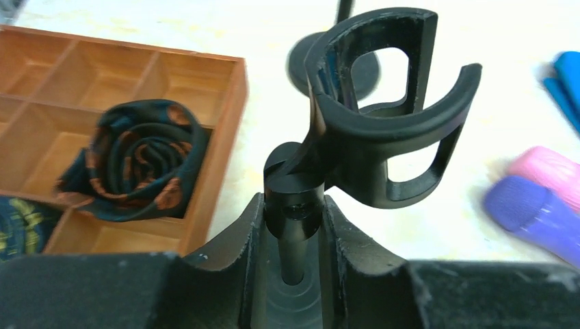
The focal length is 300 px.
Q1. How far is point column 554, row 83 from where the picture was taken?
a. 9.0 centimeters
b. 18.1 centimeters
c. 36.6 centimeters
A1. c.

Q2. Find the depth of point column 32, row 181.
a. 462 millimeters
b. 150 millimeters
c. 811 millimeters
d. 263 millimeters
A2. d.

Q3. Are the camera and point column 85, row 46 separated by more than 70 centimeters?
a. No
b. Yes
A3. a.

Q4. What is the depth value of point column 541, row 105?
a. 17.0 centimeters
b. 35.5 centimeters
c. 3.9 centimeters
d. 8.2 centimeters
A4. b.

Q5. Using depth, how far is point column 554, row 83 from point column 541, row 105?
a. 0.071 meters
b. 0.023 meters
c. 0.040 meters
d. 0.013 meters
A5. c.

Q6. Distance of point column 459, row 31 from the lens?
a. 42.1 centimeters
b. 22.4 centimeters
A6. a.

